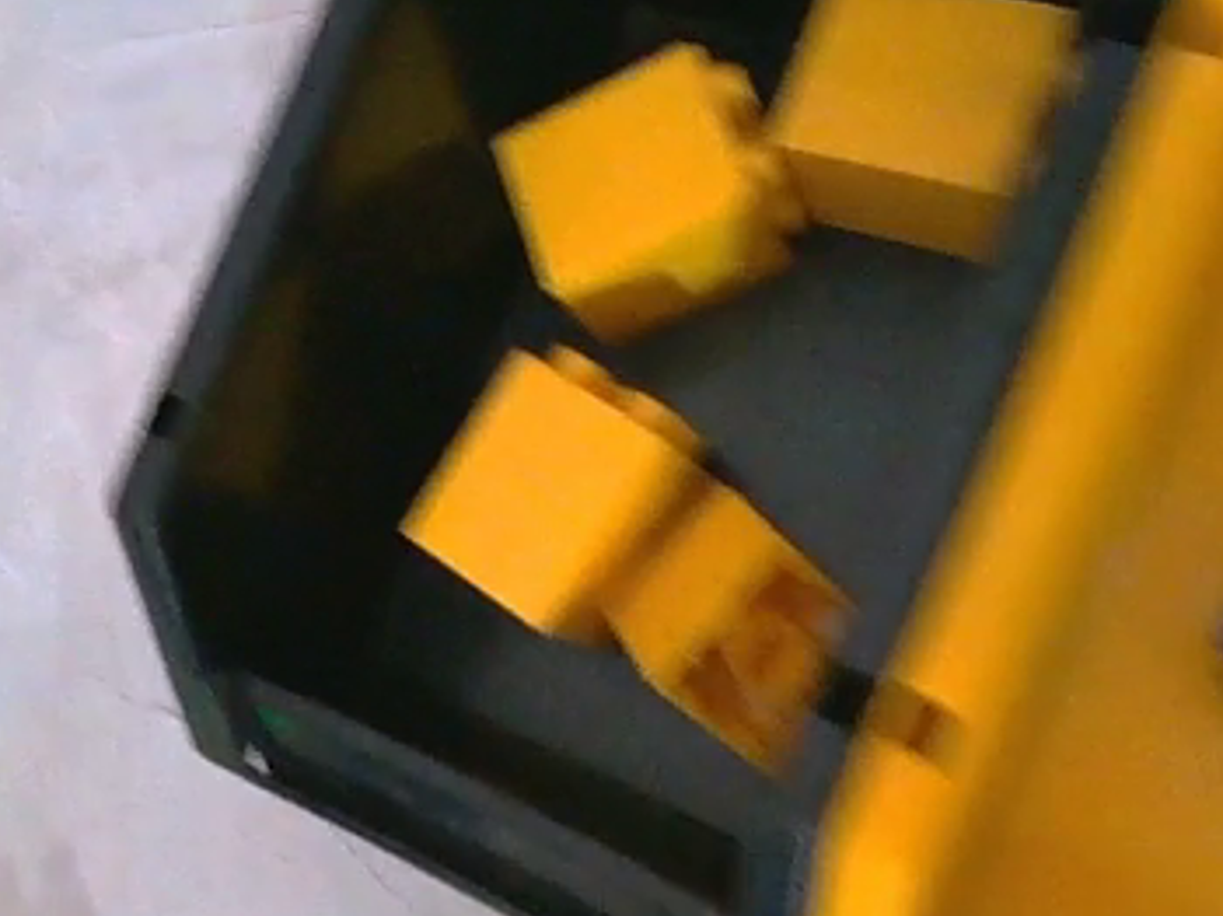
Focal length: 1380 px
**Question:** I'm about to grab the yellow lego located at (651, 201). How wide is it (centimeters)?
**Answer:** Something like 4.3 centimeters.

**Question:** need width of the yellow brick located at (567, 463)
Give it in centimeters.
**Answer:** 3.6 centimeters wide.

